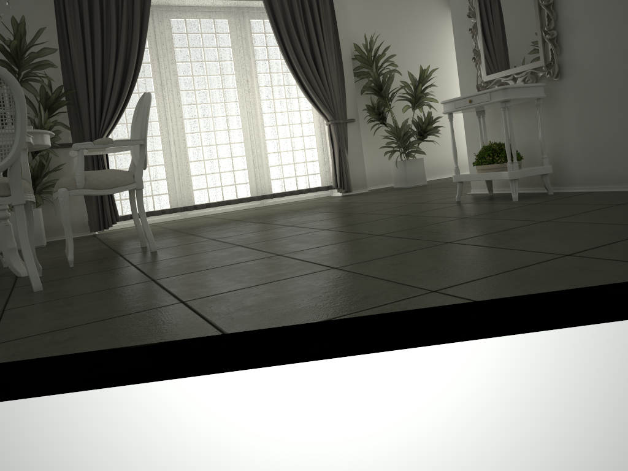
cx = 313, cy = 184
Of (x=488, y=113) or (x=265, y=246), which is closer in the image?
(x=265, y=246)

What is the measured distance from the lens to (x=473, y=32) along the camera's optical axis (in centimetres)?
452

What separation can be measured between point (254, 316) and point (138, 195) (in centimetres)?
216

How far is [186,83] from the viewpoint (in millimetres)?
6090

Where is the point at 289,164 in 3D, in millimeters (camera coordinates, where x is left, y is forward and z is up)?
(299, 6677, 250)

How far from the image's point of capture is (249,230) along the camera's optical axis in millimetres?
4039

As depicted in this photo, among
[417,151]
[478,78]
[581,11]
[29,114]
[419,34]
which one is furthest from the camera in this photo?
[419,34]

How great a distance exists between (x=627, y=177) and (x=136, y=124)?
11.0 ft

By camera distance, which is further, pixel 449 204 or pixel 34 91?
pixel 34 91

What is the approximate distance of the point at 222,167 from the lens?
20.7ft

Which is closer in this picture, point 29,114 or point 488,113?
point 488,113

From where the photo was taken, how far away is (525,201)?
145 inches

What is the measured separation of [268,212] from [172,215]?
135cm

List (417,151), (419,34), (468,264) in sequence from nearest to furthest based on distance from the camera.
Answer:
(468,264) < (417,151) < (419,34)

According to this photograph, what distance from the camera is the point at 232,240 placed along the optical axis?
359 centimetres

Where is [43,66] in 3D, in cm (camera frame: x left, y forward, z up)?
(238, 476, 104)

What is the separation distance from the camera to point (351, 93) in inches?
281

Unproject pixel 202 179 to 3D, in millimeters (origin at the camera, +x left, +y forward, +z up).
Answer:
(1266, 6124, 56)

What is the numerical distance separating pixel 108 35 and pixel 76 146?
282 cm

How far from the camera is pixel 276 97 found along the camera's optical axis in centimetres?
663

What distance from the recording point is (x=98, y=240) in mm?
4913

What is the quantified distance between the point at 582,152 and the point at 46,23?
5153mm

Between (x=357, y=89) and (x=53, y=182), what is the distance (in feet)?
13.3
